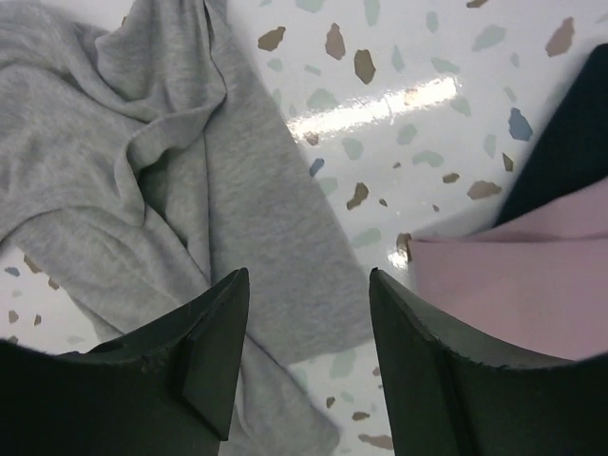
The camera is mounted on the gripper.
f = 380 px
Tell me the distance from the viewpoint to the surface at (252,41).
9.2 in from the camera.

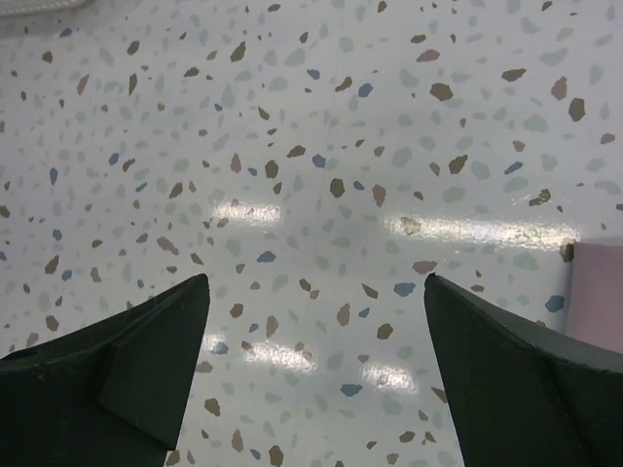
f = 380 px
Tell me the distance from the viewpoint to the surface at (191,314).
5.1 in from the camera.

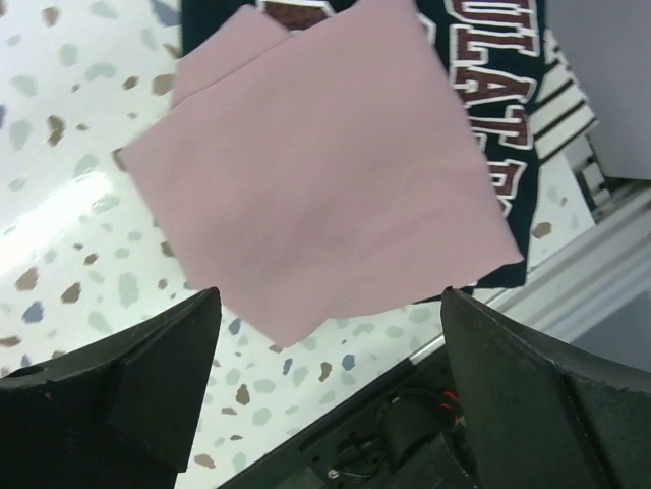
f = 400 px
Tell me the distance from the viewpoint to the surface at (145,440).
3.5 in from the camera.

